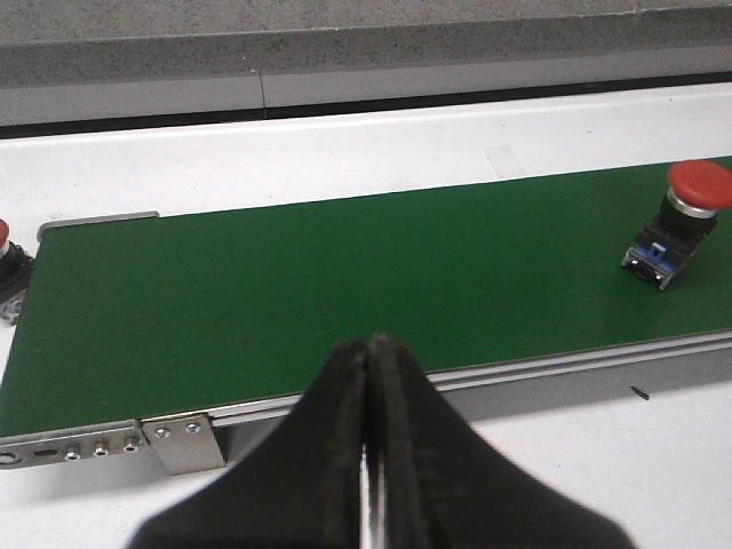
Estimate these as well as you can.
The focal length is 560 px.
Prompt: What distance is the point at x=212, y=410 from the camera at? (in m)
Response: About 0.297 m.

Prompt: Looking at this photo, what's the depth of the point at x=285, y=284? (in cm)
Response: It's roughly 35.2 cm from the lens.

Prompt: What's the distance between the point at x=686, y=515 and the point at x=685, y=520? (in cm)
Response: The distance is about 0.4 cm.

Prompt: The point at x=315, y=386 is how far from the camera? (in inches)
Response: It's about 3.7 in away.

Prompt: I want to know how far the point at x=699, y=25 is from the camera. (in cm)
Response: About 56.9 cm from the camera.

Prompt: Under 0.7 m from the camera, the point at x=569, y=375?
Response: Yes.

